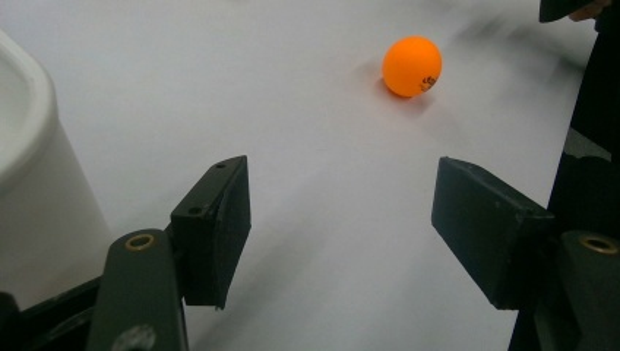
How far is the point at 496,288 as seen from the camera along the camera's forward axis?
0.07 m

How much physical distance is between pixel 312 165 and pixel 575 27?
42.1 centimetres

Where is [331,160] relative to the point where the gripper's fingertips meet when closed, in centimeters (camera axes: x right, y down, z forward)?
(0.2, -1.1, 7.3)

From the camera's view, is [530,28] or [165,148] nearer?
[165,148]

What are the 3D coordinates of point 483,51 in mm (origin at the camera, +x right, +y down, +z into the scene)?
(167, -120, 304)

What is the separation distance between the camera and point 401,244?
164 mm

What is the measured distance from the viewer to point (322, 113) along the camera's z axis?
0.674ft

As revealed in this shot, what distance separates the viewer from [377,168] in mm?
190

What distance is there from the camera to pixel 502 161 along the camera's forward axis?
8.63 inches

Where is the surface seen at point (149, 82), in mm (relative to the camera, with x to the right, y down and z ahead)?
(-95, -55, 188)

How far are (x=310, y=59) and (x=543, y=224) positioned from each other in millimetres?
200

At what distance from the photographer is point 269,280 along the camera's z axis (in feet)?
0.46

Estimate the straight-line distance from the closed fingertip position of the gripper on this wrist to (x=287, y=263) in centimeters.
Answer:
5.5

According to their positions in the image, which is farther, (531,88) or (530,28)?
(530,28)

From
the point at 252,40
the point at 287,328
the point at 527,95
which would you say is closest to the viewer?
the point at 287,328

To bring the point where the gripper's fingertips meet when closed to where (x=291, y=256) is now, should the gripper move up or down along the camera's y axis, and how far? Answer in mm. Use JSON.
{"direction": "down", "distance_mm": 36}

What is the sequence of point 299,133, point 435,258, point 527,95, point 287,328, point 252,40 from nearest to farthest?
point 287,328 → point 435,258 → point 299,133 → point 252,40 → point 527,95

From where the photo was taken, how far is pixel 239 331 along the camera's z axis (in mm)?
126

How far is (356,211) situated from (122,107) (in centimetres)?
14.0

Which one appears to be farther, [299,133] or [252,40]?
[252,40]

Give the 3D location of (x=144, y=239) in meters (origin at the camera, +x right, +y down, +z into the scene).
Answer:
(-0.037, 0.014, 0.070)

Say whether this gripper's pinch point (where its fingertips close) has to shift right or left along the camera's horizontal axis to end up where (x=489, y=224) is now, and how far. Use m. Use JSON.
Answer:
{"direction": "right", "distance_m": 0.034}

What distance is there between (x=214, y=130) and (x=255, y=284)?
8.8 cm

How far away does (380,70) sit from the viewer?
0.812ft

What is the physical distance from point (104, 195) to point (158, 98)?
0.216 ft

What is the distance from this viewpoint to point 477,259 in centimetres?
8.2

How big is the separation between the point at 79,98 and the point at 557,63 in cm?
41.6
